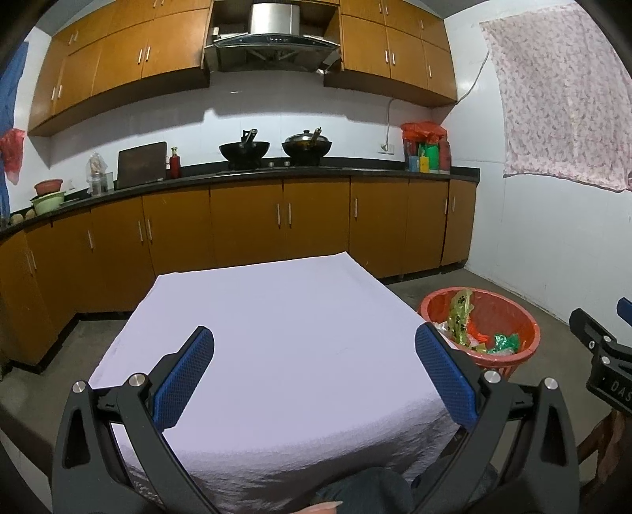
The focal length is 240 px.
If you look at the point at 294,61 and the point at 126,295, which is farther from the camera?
the point at 294,61

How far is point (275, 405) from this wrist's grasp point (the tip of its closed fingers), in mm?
205

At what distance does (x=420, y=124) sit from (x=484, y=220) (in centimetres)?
100.3

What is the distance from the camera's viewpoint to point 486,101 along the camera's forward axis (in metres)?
1.29

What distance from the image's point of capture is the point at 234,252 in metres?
1.26

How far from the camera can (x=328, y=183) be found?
129.4cm

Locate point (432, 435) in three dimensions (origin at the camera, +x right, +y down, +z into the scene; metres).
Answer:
(0.179, 0.273, 0.265)

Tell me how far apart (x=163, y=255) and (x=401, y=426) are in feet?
4.33

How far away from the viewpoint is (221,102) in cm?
143.8

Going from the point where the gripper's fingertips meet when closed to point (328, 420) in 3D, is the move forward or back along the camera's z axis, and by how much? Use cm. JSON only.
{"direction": "forward", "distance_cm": 10.8}

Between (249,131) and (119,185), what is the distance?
3.711ft

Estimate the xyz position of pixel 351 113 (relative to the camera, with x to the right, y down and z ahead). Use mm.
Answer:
(299, -1173, 1735)

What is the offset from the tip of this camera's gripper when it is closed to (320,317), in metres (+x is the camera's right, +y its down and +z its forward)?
(0.010, 0.079, 0.316)

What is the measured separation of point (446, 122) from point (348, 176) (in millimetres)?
1391

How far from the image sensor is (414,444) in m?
0.26

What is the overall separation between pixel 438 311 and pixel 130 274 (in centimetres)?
147.9

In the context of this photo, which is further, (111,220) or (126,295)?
(126,295)

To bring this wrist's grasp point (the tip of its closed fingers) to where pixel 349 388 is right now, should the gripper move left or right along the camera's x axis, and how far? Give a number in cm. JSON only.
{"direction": "right", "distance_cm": 4.6}

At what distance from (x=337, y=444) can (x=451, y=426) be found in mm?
206

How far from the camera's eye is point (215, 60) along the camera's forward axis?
3.756 feet

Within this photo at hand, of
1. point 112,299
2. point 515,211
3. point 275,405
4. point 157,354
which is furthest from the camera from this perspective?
point 515,211

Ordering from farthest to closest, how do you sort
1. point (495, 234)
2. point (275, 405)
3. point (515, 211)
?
point (495, 234) → point (515, 211) → point (275, 405)

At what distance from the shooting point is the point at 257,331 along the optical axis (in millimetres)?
404

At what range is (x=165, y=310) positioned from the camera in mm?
444

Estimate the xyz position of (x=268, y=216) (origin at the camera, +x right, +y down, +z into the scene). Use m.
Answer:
(-0.249, -0.211, 1.256)

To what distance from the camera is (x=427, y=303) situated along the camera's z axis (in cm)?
47.8

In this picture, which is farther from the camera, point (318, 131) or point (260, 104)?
point (260, 104)
